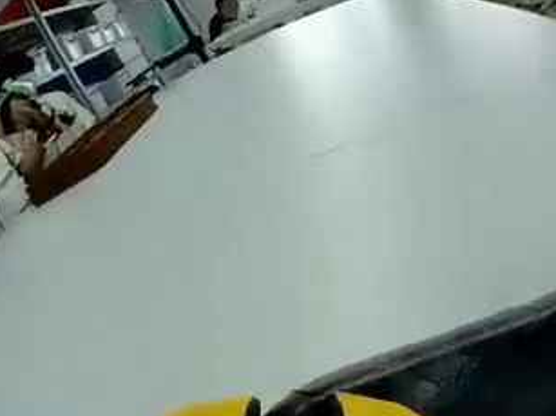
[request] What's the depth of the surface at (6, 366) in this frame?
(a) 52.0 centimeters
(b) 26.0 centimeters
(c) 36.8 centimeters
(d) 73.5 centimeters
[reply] (b)
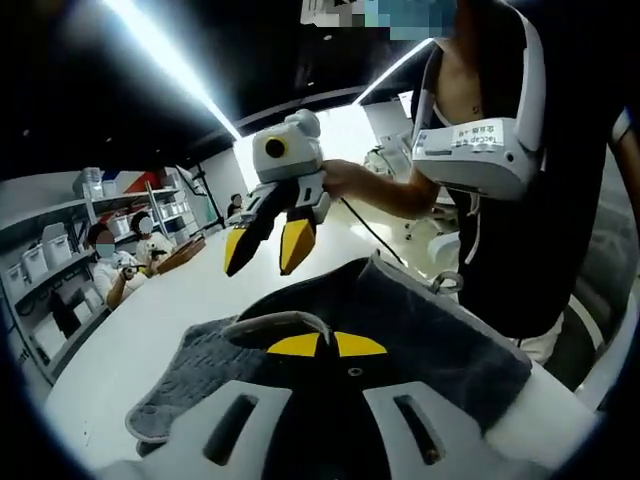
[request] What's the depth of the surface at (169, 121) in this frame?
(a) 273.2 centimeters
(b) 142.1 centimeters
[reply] (a)
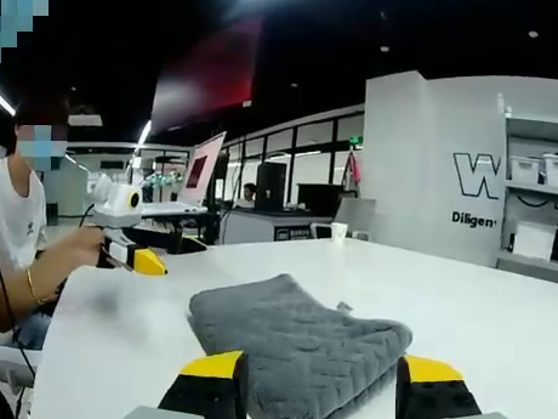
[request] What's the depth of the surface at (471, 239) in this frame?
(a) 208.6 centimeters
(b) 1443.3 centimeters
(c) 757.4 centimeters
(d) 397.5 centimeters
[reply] (a)
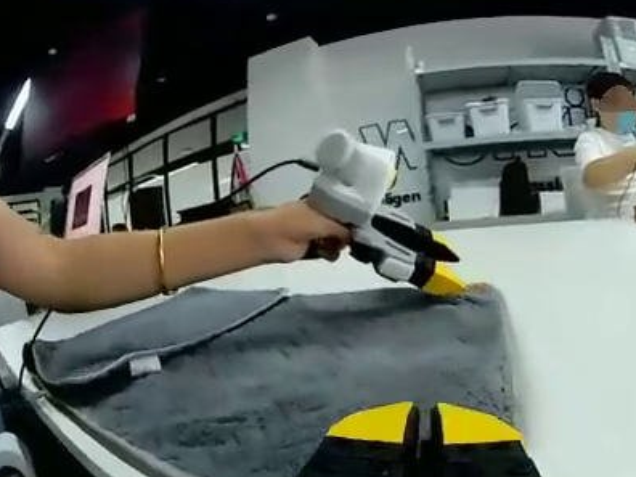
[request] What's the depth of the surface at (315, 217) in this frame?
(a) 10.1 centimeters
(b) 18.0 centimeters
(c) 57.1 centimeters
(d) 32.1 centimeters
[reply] (d)
